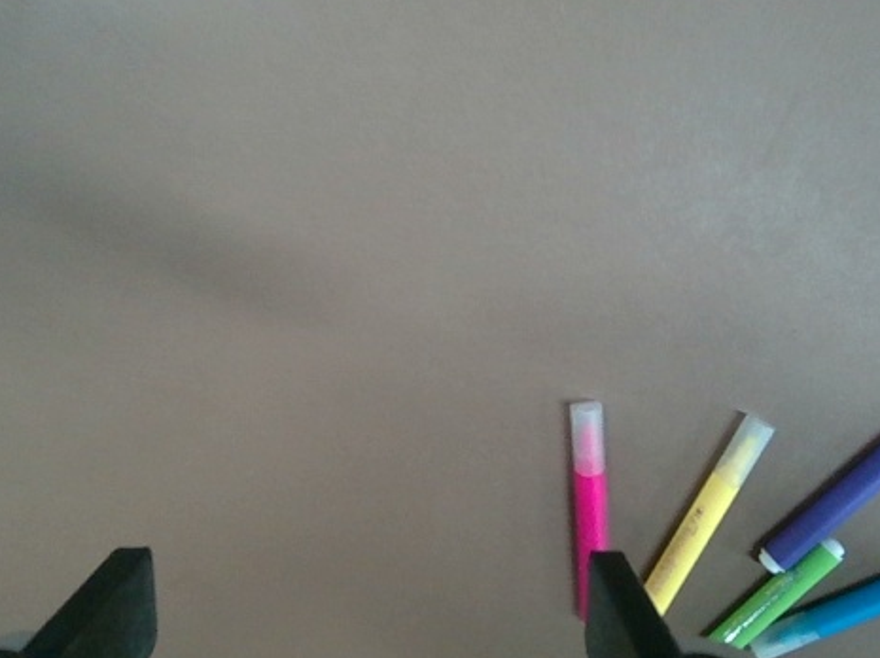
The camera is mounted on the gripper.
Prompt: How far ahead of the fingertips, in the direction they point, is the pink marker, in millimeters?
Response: It's 197 millimetres.

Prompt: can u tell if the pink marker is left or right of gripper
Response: I'm going with right.

